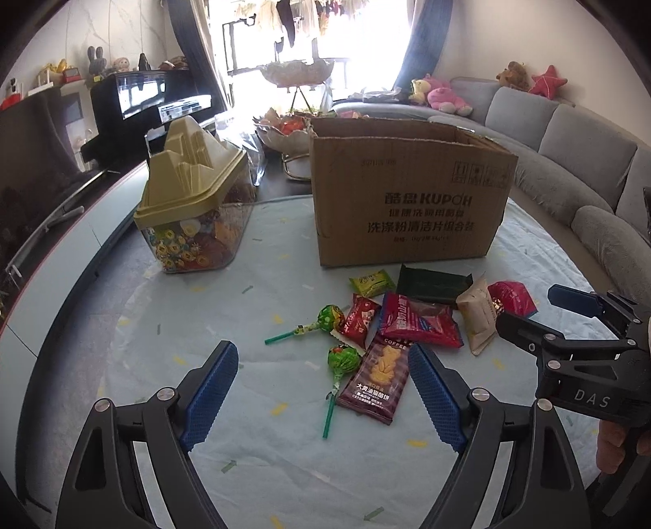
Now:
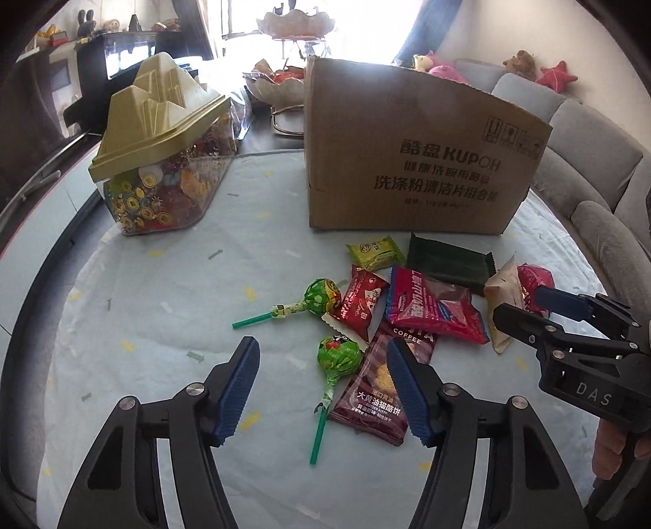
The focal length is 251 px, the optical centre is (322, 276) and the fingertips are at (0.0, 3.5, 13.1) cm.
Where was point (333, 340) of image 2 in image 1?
[338, 347]
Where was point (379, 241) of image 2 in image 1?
[374, 274]
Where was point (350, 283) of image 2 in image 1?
[351, 307]
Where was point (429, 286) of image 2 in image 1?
[413, 306]
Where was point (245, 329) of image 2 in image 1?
[274, 344]
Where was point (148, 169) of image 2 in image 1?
[188, 221]
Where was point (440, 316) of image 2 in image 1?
[420, 328]
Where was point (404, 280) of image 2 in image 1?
[392, 302]
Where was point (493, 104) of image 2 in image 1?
[457, 152]
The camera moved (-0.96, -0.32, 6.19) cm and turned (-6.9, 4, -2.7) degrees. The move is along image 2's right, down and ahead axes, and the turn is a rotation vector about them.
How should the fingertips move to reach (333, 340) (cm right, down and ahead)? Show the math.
In image 1: (338, 347)
Lens distortion: too large to triangulate
Depth: about 14.1 cm
Right of the camera = (x - centre x) * depth / focal length = (333 - 322) * 14.1 / 251 = 0.6 cm
Down from the camera = (y - centre y) * depth / focal length = (340 - 276) * 14.1 / 251 = 3.6 cm
From the fingertips = (right, down, depth) - fingertips = (0.6, 3.6, 14.1) - (0.0, 3.5, 13.1) = (0.6, 0.1, 1.0) cm
Is that point where the fingertips would close? maybe
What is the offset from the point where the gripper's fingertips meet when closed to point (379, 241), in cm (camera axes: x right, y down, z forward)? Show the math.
In image 1: (374, 274)
Lens distortion: small
Corrected for the turn = (374, 274) rotated by (6.9, -4, 2.7) degrees = (357, 246)
Disparity in x = 357 - 379 = -22 px
Pixels from centre = 357 - 322 = 35 px
Depth = (focal length * move right - pixels from centre * move ahead) / disparity = (251 * (-0.96) - 35 * 6.19) / (-22) = (-240.96 - 216.65) / (-22) = -457.61 / (-22) = 20.8 cm
Right of the camera: about 4.9 cm
Down from the camera: about -3.0 cm
From the fingertips = (right, down, depth) - fingertips = (4.9, -3.0, 20.8) - (0.0, 3.5, 13.1) = (4.9, -6.5, 7.7) cm
Is that point where the fingertips would close? no
